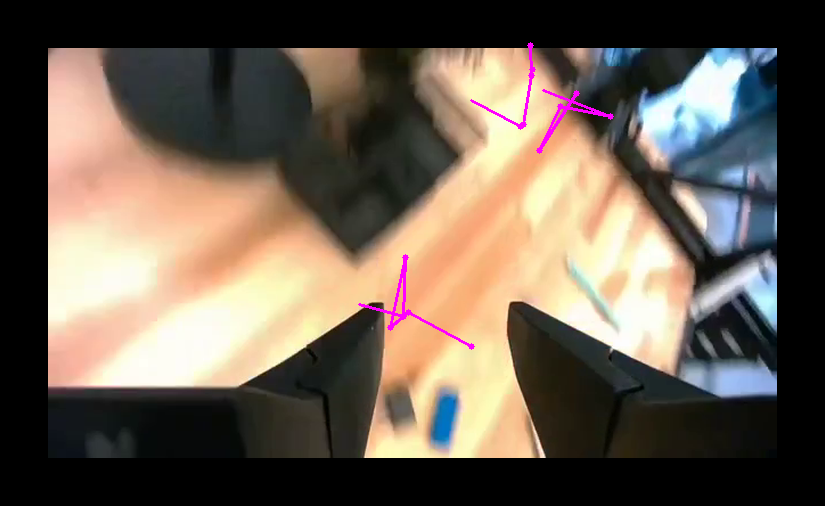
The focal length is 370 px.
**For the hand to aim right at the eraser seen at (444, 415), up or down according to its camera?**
Down.

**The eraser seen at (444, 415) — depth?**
33.6 centimetres.

